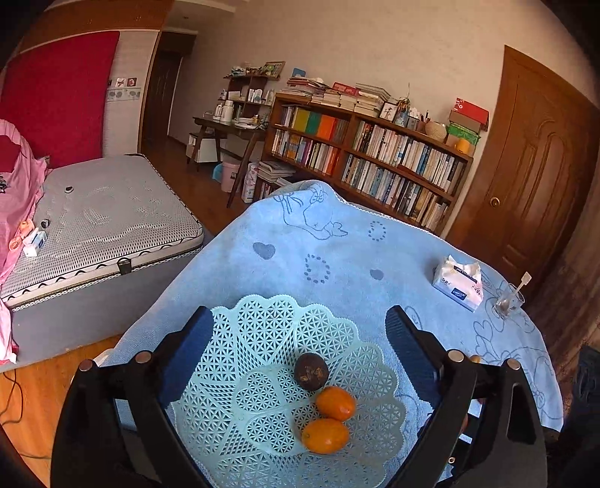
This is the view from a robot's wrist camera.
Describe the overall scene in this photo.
A robot's gripper arms reach over a table covered with a blue cloth, where a lattice basket holds a dark fruit and two orange ones. Behind it is a room with a bed on the left, a wooden bookcase full of books along the wall, and a wooden door on the right.

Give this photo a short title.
Gripper above a fruit basket

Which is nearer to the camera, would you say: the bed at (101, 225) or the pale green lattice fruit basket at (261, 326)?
pale green lattice fruit basket

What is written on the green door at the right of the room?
The door is brown, with no visible writing.

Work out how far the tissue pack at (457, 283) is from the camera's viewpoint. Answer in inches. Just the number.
15.8

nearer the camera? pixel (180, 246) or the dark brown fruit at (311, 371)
dark brown fruit at (311, 371)

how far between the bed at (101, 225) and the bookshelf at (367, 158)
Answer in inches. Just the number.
62.7

